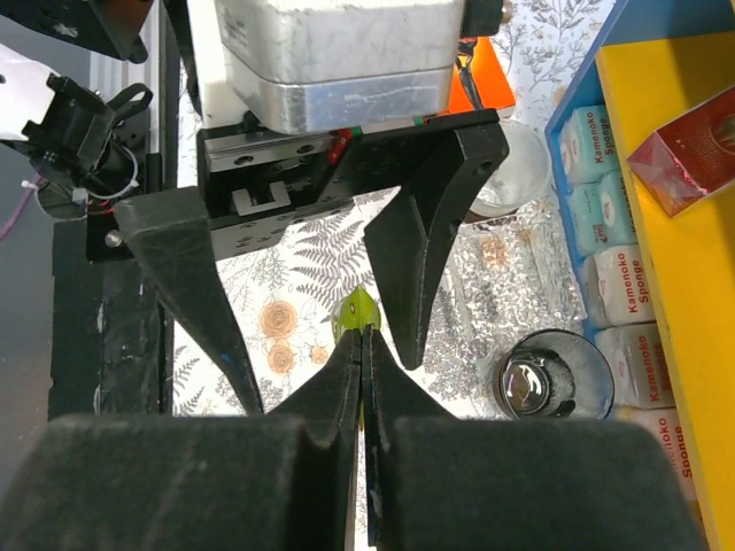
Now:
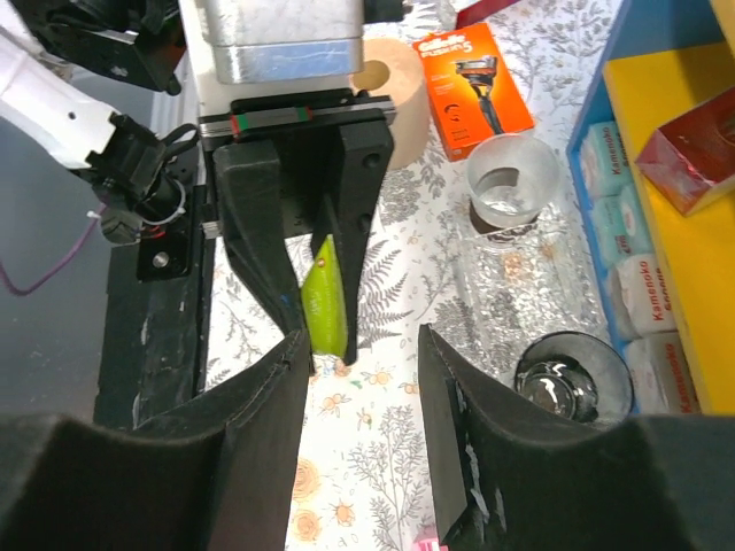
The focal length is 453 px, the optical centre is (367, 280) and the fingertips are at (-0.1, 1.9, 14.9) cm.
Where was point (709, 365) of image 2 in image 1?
[686, 366]
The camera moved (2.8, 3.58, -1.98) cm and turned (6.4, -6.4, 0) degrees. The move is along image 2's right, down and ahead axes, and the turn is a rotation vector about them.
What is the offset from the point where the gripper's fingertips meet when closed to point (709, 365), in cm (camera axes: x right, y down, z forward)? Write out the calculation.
In image 1: (686, 366)
Lens distortion: small
Without the rotation = (686, 366) rotated by (-6.4, 6.4, 0) degrees = (780, 431)
Disparity in x = 780 - 709 = 71 px
Pixels from centre = 780 - 367 = 413 px
Depth = (focal length × move right - pixels from centre × move ahead) / disparity = (453 × 2.8 - 413 × (-1.98)) / 71 = (1268.4 - (-817.74)) / 71 = 2086.14 / 71 = 29.4 cm
Right of the camera ≈ 22.5 cm
Down from the camera ≈ 5.6 cm
From the fingertips = (right, down, depth) - fingertips = (22.5, 5.6, 29.4) - (-0.1, 1.9, 14.9) = (22.6, 3.7, 14.5) cm
Between the fingers? no
